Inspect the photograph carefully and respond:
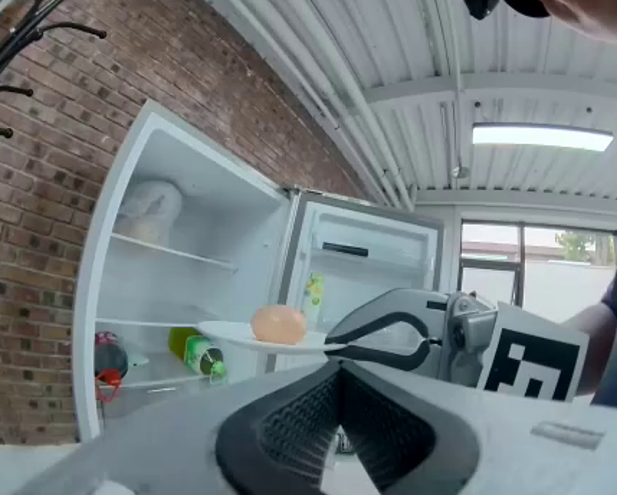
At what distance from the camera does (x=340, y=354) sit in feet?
0.59

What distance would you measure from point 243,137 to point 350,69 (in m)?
1.14

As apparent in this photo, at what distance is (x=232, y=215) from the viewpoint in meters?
0.85

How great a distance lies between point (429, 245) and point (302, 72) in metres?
1.61

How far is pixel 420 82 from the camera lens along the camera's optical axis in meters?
1.40

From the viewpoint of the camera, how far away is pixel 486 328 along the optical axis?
10.8 cm

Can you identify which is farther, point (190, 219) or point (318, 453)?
point (190, 219)

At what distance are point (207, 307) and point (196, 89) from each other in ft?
3.55

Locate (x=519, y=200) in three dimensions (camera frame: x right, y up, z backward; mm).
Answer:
(3025, 735, -2230)

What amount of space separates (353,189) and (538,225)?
10.223 feet

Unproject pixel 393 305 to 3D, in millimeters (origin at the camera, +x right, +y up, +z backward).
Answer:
(71, -50, -169)

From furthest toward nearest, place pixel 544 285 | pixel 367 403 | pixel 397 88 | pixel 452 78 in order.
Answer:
pixel 544 285
pixel 397 88
pixel 452 78
pixel 367 403

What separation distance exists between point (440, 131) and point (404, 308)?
2573 mm

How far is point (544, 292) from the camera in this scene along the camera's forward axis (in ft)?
6.78

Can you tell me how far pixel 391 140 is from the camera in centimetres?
226.0

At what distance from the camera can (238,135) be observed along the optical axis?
1.23 meters

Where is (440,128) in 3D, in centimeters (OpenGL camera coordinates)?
(136.4, 130.5, -189.2)

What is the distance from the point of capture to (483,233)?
278.5cm

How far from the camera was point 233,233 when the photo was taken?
0.82 metres

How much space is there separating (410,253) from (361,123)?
1705mm

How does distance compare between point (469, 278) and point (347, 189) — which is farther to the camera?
point (469, 278)

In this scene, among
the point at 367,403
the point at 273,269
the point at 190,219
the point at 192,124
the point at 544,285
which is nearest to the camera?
the point at 367,403

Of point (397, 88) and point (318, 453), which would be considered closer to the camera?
point (318, 453)
